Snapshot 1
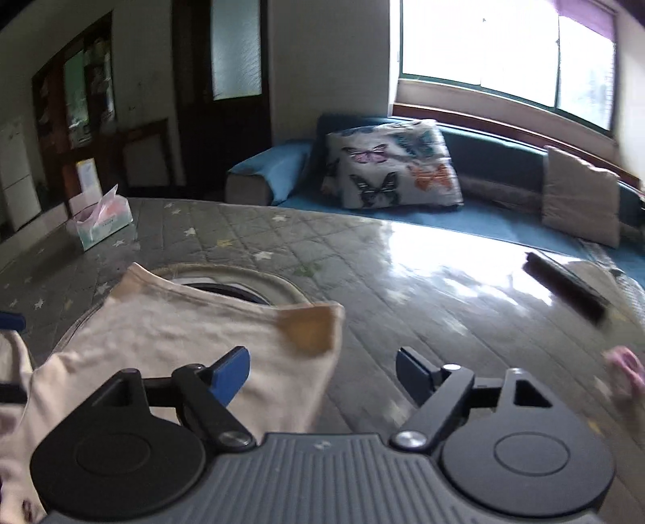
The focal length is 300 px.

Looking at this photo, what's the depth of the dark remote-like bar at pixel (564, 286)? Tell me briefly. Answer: That's 320 millimetres.
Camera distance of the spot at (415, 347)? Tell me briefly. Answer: Its depth is about 261 millimetres.
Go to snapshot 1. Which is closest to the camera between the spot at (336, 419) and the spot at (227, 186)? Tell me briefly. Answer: That would be the spot at (336, 419).
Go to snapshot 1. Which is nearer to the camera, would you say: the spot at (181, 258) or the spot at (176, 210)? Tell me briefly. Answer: The closer one is the spot at (181, 258).
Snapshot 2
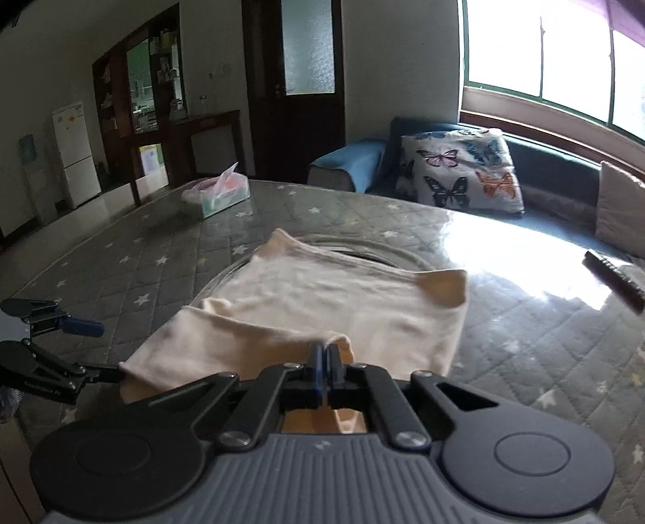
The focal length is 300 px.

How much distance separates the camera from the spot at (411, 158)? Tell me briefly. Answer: Somewhere near 1435 millimetres.
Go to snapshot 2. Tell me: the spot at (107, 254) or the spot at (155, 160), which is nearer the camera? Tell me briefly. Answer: That would be the spot at (107, 254).
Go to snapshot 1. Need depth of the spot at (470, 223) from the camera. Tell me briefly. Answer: About 1223 millimetres.
